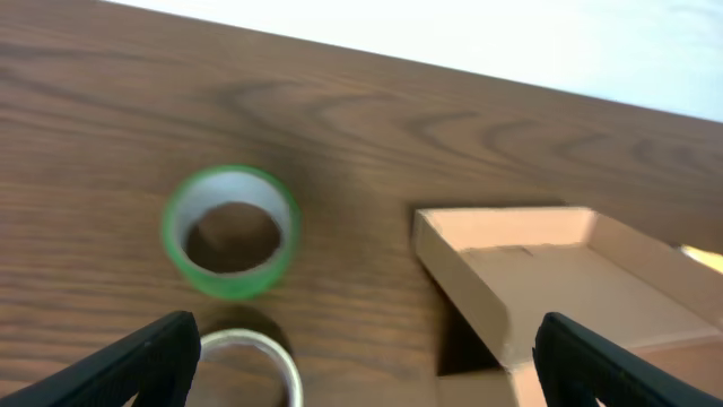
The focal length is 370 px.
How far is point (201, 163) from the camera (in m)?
0.321
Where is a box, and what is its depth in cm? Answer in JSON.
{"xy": [528, 261], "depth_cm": 33.4}
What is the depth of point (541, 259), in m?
0.339
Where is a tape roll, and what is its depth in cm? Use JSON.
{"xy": [227, 184], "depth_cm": 28.5}
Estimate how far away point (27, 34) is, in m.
0.330
